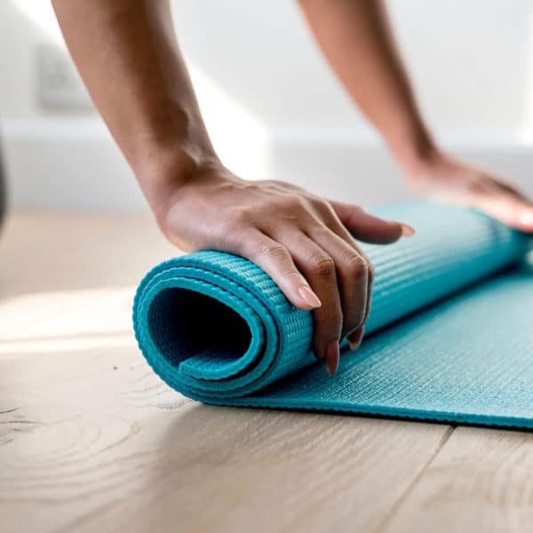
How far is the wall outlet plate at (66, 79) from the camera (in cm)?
318.2
